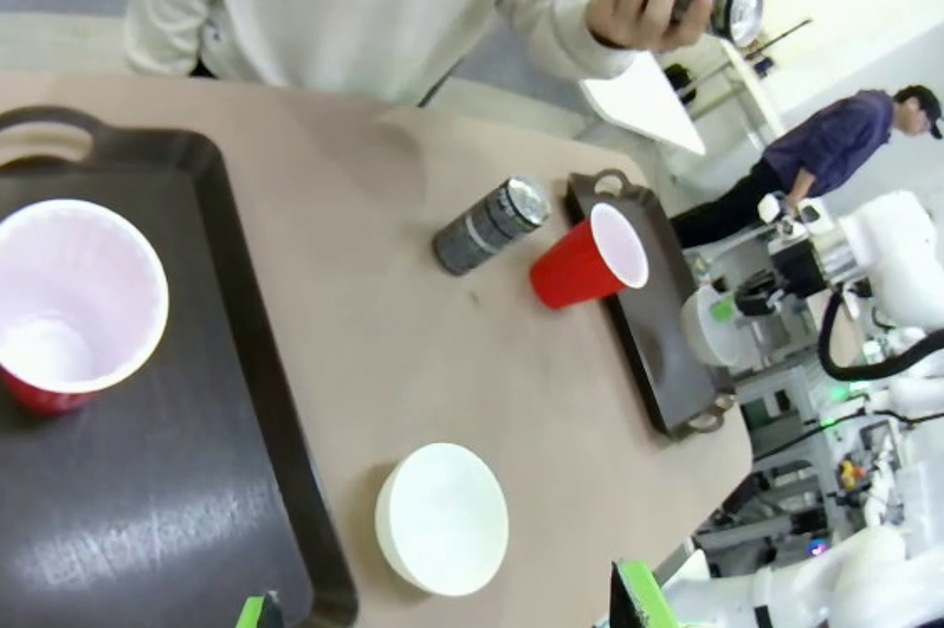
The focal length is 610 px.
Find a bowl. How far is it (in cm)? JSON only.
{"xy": [442, 509], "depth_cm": 43.7}
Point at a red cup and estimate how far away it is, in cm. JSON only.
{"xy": [598, 261], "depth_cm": 59.1}
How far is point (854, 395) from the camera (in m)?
2.104
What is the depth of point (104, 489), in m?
0.331
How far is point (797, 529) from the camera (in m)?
2.179
